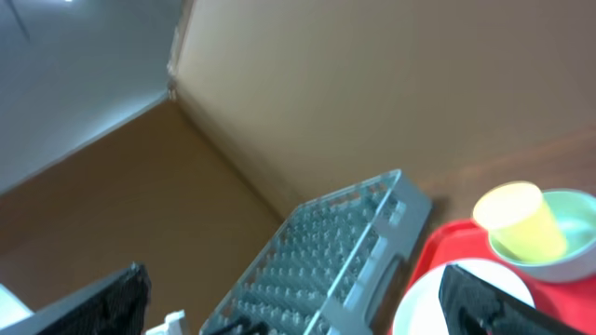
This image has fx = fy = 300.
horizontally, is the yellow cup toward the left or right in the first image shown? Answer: Right
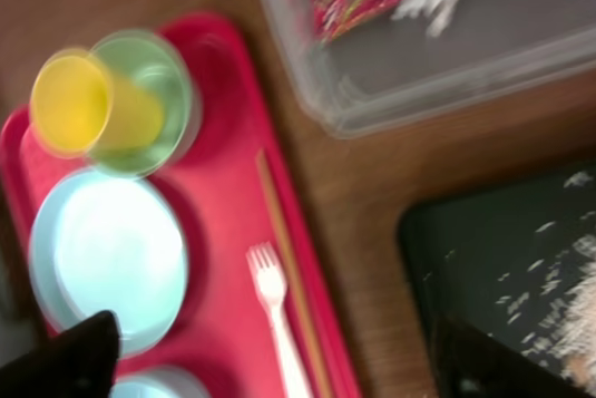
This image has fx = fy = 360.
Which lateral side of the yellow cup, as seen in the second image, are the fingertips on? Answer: Right
